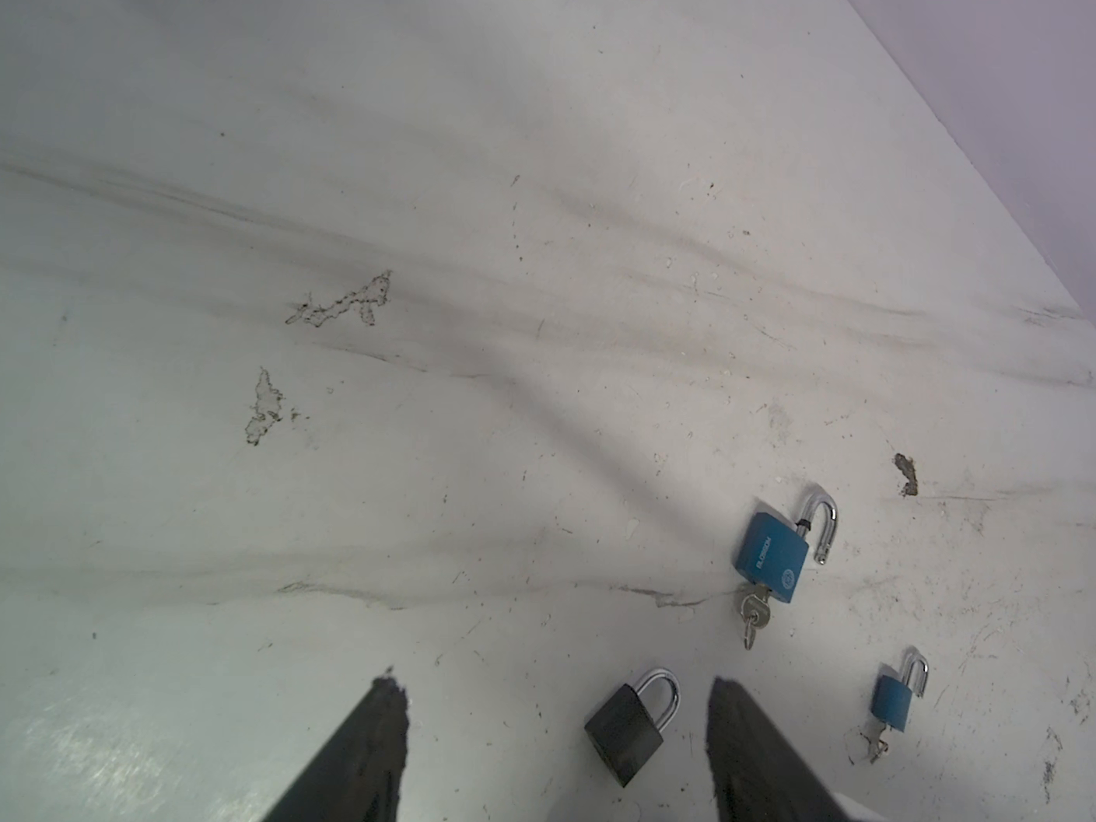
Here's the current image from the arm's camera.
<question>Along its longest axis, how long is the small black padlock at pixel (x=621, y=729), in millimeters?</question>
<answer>Approximately 56 millimeters.</answer>
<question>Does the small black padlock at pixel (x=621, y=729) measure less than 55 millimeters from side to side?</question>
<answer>yep</answer>
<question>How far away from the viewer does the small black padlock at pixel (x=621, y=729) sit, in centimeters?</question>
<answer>24.8 centimeters from the camera.</answer>
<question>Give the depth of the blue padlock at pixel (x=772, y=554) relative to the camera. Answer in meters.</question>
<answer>It's about 0.294 meters away.</answer>
